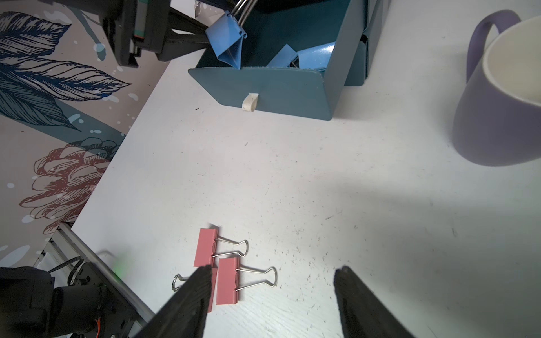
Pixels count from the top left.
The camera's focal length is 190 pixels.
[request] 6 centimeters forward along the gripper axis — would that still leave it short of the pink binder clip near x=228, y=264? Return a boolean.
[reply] true
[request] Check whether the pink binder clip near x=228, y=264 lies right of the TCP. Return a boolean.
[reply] false
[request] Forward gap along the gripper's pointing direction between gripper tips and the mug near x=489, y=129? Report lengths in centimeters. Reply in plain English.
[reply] Along the tool axis, the mug near x=489, y=129 sits beyond the tool tip by 9.3 centimeters.
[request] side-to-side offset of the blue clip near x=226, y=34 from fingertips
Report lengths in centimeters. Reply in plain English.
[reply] To be in line with the blue clip near x=226, y=34, the fingertips should slide 4.5 centimeters to the left.
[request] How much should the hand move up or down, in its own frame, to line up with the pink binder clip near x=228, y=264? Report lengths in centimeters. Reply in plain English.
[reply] The up/down offset of the pink binder clip near x=228, y=264 from the tool axis, in the gripper's own frame, is 14.0 centimeters down.
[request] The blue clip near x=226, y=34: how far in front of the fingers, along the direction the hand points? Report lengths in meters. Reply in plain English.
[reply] The gripper's remaining advance to be level with the blue clip near x=226, y=34 is 0.156 meters.
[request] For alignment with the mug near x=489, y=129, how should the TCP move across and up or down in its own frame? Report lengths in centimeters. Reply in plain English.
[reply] To center the mug near x=489, y=129 on the tool axis, the gripper moves 18.0 centimeters to the right and 4.4 centimeters up.
